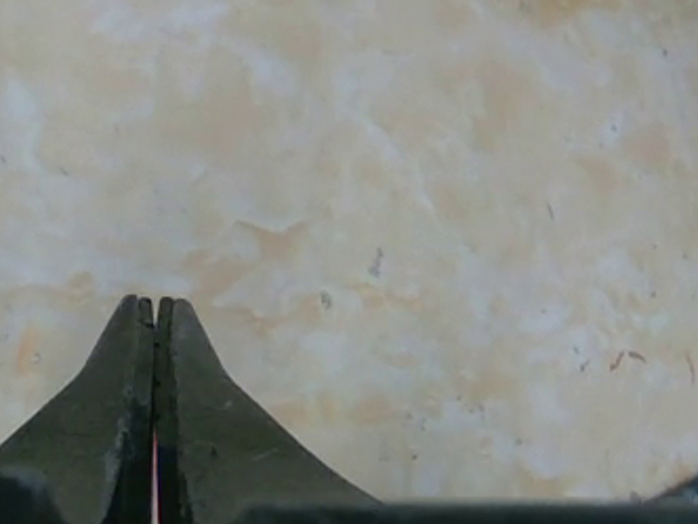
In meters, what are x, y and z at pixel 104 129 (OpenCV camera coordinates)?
(-0.073, -0.040, 0.263)

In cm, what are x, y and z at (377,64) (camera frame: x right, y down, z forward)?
(0.9, -7.1, 33.2)

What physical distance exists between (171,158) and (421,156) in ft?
0.337

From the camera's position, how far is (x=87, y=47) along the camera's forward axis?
26.1 cm

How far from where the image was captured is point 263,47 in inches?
11.88

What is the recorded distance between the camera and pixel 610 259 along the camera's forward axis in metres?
0.401

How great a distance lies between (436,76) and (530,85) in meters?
0.050

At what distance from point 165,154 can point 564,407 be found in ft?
0.626

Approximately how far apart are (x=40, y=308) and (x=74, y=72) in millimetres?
71

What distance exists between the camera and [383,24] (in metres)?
0.335

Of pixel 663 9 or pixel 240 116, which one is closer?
pixel 240 116

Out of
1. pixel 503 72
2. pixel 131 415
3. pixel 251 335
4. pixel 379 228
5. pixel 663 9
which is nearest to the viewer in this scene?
pixel 131 415

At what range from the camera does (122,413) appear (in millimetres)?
95

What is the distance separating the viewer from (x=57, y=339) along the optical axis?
25.0cm

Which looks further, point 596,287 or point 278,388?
point 596,287

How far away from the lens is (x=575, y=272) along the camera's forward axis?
15.24 inches

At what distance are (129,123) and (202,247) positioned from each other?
4.5cm

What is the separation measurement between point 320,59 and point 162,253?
93mm

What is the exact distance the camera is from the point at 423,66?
0.346m

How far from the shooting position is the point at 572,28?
0.400 metres

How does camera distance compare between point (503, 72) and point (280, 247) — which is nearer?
point (280, 247)

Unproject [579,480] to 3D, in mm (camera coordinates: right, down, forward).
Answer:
(84, 82, 378)

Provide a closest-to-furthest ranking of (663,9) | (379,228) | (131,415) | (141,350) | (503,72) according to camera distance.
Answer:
(131,415), (141,350), (379,228), (503,72), (663,9)
